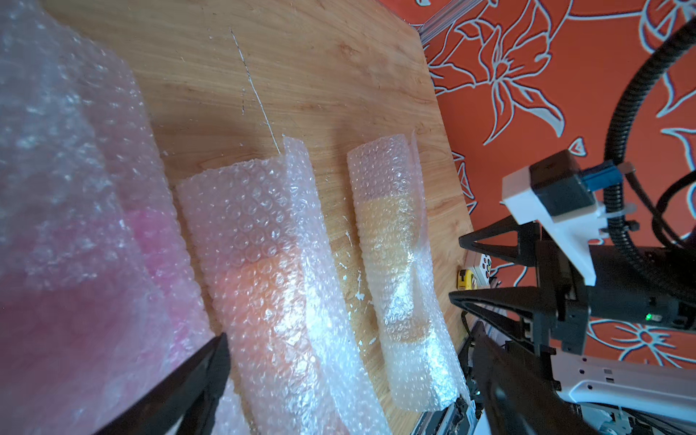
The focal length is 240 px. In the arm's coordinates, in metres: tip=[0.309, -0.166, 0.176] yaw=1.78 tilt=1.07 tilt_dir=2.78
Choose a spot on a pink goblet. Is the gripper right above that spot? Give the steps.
Pink goblet: at (75, 319)
Spot straight below the gripper: (249, 333)
Offset right in the picture ≈ -0.080 m
Offset up in the picture ≈ 0.010 m
Picture right, in the arm's axes = (cos(yaw), sin(yaw)) = (cos(1.78), sin(1.78)) = (-0.208, 0.978)
Picture up, in the arm's axes = (-sin(yaw), cos(yaw)) = (-0.978, -0.208)
Move = offset right × picture right + offset up × picture up = -0.080 × (-0.208, 0.978) + 0.010 × (-0.978, -0.208) = (0.007, -0.080) m
Target = tip + move = (0.309, -0.166) + (0.007, -0.080) = (0.316, -0.246) m
Length of the move = √(0.007² + (-0.080)²) = 0.080 m
Lined up (within 0.02 m)? 0.080 ≥ 0.02, so no
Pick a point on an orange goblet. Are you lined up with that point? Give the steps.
Orange goblet: at (260, 290)
Spot straight below the gripper: (249, 333)
Offset right in the picture ≈ -0.001 m
Offset up in the picture ≈ 0.024 m
Picture right, in the arm's axes = (cos(yaw), sin(yaw)) = (cos(1.78), sin(1.78)) = (-0.208, 0.978)
Picture up, in the arm's axes = (-sin(yaw), cos(yaw)) = (-0.978, -0.208)
Move = offset right × picture right + offset up × picture up = -0.001 × (-0.208, 0.978) + 0.024 × (-0.978, -0.208) = (-0.023, -0.006) m
Target = tip + move = (0.309, -0.166) + (-0.023, -0.006) = (0.286, -0.172) m
Length of the move = √((-0.023)² + (-0.006)²) = 0.024 m
Lined up (within 0.02 m)? 0.024 ≥ 0.02, so no
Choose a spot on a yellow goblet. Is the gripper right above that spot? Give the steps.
Yellow goblet: at (388, 225)
Spot straight below the gripper: (249, 333)
Offset right in the picture ≈ 0.159 m
Offset up in the picture ≈ 0.103 m
Picture right, in the arm's axes = (cos(yaw), sin(yaw)) = (cos(1.78), sin(1.78)) = (-0.208, 0.978)
Picture up, in the arm's axes = (-sin(yaw), cos(yaw)) = (-0.978, -0.208)
Move = offset right × picture right + offset up × picture up = 0.159 × (-0.208, 0.978) + 0.103 × (-0.978, -0.208) = (-0.134, 0.134) m
Target = tip + move = (0.309, -0.166) + (-0.134, 0.134) = (0.175, -0.032) m
Length of the move = √((-0.134)² + 0.134²) = 0.190 m
Lined up (within 0.02 m)? 0.190 ≥ 0.02, so no
